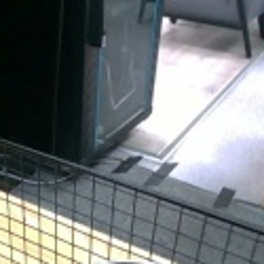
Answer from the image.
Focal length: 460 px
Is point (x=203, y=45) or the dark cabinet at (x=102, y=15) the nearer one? the dark cabinet at (x=102, y=15)
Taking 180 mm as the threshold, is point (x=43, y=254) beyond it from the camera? yes
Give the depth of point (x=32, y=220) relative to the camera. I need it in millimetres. 457 mm
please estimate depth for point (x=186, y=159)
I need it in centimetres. 186.0 cm
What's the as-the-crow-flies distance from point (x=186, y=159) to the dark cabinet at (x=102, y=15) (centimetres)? 73.8 cm
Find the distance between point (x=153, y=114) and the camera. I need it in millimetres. 2193 mm
